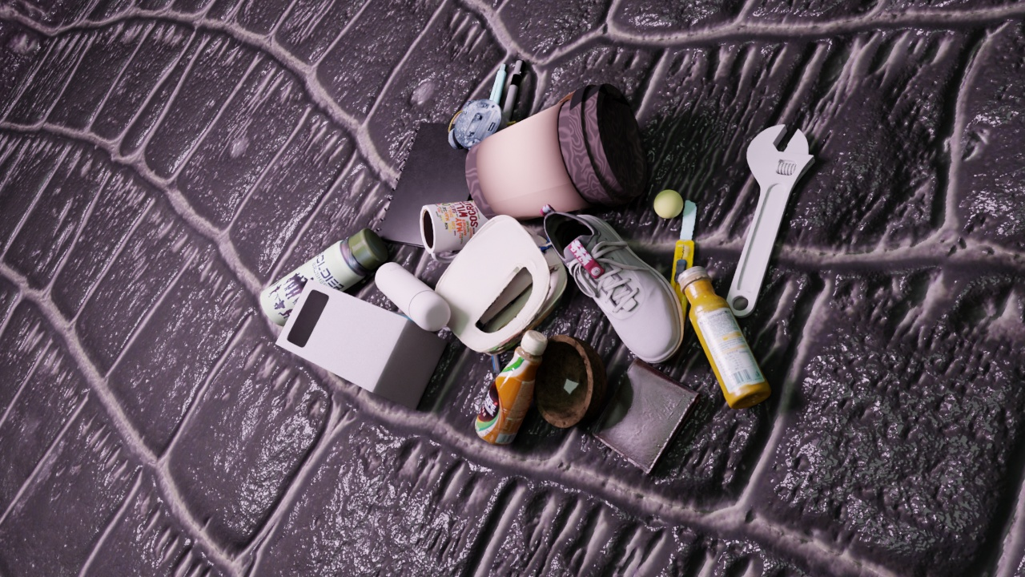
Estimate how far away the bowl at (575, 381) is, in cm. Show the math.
Edge pixels: (566, 335), (566, 428)
Physical size parallel to the image plane ≈ 12.5 cm
Apparent size = 428 - 335 = 93 px
Focal length ≈ 730 px
Distance = focal length * physical size / apparent size = 730 * 12.5 / 93 = 98.1 cm
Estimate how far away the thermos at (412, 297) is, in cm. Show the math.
Edge pixels: (378, 268), (446, 325)
Physical size parallel to the image plane ≈ 13.4 cm
Apparent size = sqrt((446 - 378)^2 + (325 - 268)^2) = 89 px
Distance = focal length * physical size / apparent size = 730 * 13.4 / 89 = 109.9 cm
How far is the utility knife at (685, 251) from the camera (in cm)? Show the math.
Edge pixels: (696, 207), (682, 315)
Physical size parallel to the image plane ≈ 14.9 cm
Apparent size = sqrt((696 - 682)^2 + (315 - 207)^2) = 109 px
Distance = focal length * physical size / apparent size = 730 * 14.9 / 109 = 99.8 cm
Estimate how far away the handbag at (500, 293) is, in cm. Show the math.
Edge pixels: (542, 238), (455, 335)
Physical size parallel to the image plane ≈ 18.7 cm
Apparent size = sqrt((542 - 455)^2 + (335 - 238)^2) = 130 px
Distance = focal length * physical size / apparent size = 730 * 18.7 / 130 = 105.0 cm
